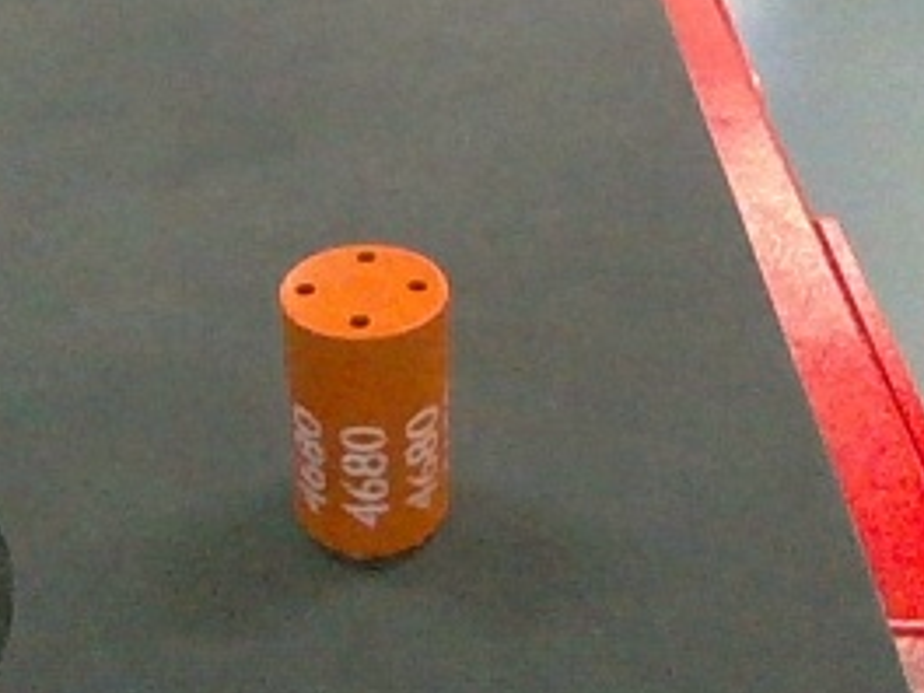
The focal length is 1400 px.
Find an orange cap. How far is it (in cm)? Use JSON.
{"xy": [365, 407], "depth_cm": 36.1}
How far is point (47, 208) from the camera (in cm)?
56.8
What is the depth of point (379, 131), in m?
0.63
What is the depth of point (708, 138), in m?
0.63
